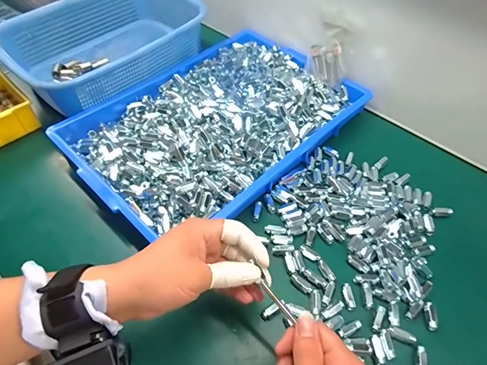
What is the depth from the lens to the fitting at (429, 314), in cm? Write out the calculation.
Edge pixels: (427, 302), (434, 331)
Physical size across the view ≈ 3.2 cm
Apparent size = √((434 - 427)² + (331 - 302)²) = 30 px
Focal length ≈ 340 px
Depth = focal length × physical size / apparent size = 340 × 3.2 / 30 = 36.3 cm
